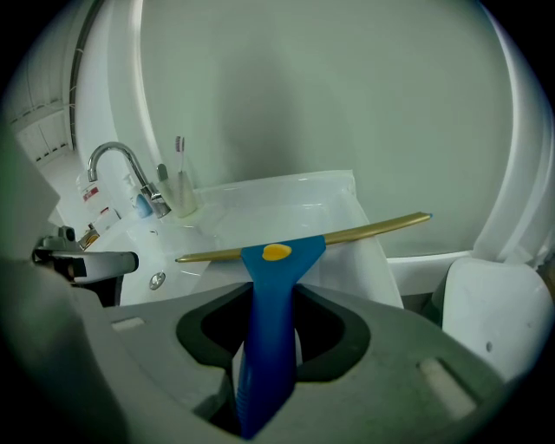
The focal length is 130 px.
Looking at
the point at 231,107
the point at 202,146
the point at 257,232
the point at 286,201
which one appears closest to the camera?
the point at 257,232

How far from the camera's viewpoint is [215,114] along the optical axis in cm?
30.3

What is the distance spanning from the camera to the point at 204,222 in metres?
0.265

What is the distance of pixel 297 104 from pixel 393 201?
36.4 cm

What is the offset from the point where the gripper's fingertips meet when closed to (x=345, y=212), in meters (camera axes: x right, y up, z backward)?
(0.108, 0.066, -0.073)

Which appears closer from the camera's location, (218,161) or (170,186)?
(170,186)

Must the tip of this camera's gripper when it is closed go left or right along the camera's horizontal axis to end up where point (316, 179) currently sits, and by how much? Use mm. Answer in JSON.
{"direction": "right", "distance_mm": 76}

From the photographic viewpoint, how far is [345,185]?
204 millimetres

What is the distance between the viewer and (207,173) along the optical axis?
1.423 ft

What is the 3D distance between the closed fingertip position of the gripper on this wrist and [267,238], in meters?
0.105

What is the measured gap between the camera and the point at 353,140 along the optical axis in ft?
0.842

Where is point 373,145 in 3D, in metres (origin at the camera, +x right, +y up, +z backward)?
(0.232, 0.185, -0.246)

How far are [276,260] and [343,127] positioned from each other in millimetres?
330

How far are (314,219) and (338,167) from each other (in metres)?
0.192

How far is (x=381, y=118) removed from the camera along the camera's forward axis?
0.671ft

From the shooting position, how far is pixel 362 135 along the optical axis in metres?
0.243

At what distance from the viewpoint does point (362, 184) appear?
307 mm

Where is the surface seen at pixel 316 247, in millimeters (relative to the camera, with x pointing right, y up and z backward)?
(36, -23, -114)

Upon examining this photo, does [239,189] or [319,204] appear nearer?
[319,204]

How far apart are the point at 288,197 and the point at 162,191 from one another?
28.8 centimetres

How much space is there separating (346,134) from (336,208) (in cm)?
20.4

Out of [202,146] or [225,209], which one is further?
[202,146]

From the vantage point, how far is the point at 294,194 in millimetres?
244

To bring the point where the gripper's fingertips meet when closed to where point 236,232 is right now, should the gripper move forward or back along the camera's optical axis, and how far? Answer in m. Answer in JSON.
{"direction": "forward", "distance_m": 0.124}

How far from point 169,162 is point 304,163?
57.9cm

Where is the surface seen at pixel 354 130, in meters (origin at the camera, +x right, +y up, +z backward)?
(0.181, 0.214, -0.243)

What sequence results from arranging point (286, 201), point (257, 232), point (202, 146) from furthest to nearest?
point (202, 146)
point (286, 201)
point (257, 232)
